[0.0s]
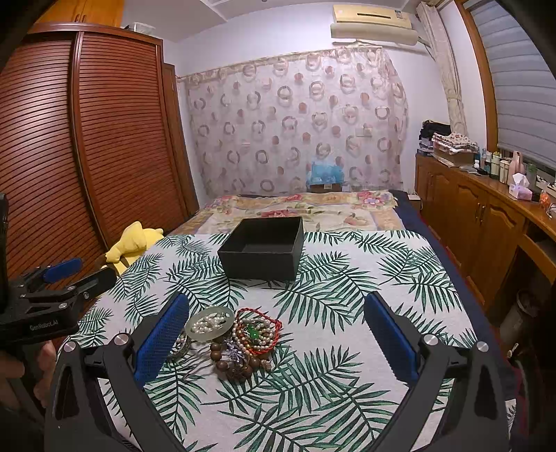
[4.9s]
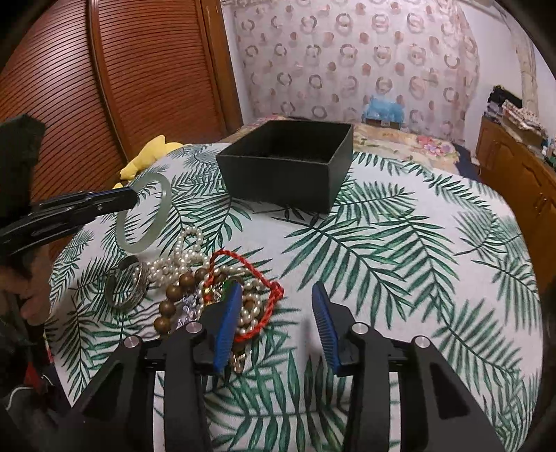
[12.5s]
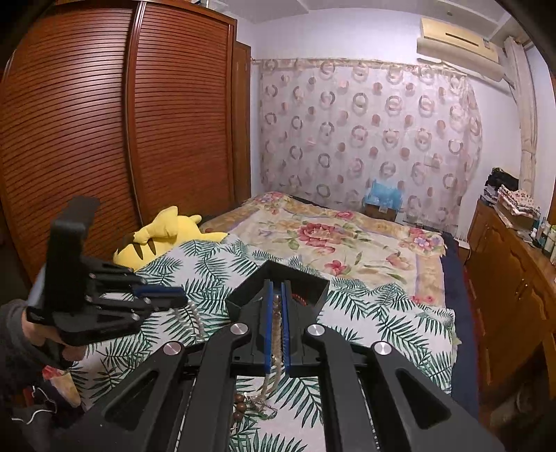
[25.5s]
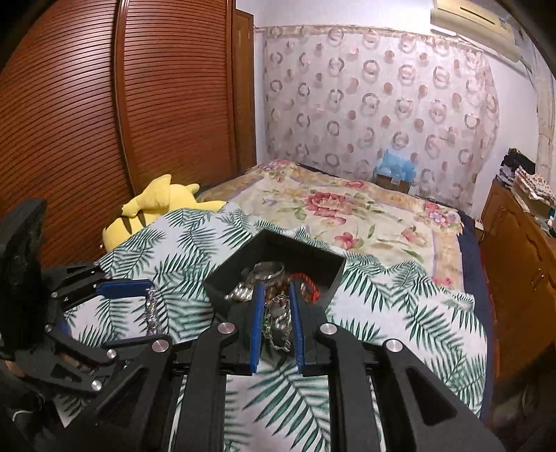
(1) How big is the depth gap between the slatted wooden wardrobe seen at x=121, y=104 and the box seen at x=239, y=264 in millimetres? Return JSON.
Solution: {"estimate_mm": 312}
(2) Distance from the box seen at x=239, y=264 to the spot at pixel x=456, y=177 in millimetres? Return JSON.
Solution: {"estimate_mm": 2014}
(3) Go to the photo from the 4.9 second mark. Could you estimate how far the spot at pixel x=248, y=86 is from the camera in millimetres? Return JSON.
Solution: {"estimate_mm": 1905}
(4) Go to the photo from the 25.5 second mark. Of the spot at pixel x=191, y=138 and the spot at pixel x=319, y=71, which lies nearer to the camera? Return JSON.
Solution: {"estimate": "spot at pixel x=191, y=138"}
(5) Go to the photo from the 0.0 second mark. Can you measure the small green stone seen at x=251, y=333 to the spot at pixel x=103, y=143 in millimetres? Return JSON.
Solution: {"estimate_mm": 1137}
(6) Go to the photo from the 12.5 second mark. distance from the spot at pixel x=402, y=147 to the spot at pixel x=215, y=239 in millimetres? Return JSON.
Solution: {"estimate_mm": 1791}
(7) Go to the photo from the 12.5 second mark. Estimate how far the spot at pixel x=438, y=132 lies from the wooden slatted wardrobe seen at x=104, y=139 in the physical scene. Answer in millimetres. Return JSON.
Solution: {"estimate_mm": 2366}
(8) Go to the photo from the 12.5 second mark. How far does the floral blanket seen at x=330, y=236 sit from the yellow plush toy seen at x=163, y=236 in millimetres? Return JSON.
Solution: {"estimate_mm": 863}
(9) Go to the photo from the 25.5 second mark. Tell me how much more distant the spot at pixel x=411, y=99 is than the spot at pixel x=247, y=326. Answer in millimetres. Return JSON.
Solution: {"estimate_mm": 1192}
